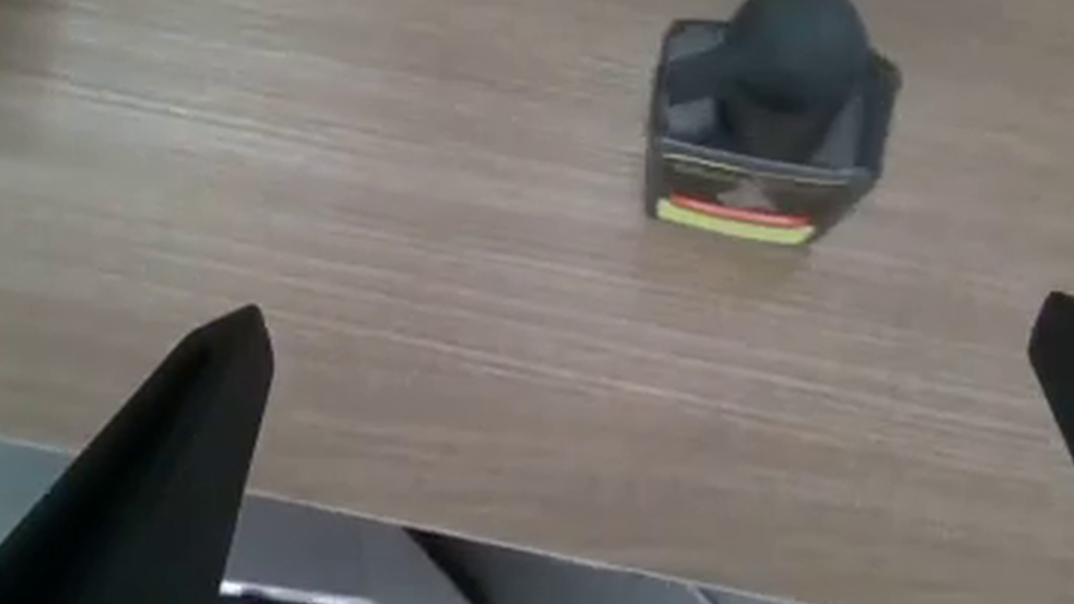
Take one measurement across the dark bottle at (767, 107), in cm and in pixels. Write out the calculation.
Physical size ≈ 6.1 cm
Opposite edges: (652, 86), (889, 131)
Size in the image = √((889 - 652)² + (131 - 86)²) = 241 px
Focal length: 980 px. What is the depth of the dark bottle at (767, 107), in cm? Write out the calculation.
Distance from the camera = focal length × physical size / size in the image = 980 × 6.1 / 241 = 24.8 cm
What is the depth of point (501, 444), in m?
0.357
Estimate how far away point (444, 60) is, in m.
0.368
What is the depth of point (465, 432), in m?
0.358
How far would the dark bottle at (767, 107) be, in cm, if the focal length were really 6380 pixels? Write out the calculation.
Distance from the camera = focal length × physical size / size in the image = 6380 × 6.1 / 241 = 161.5 cm
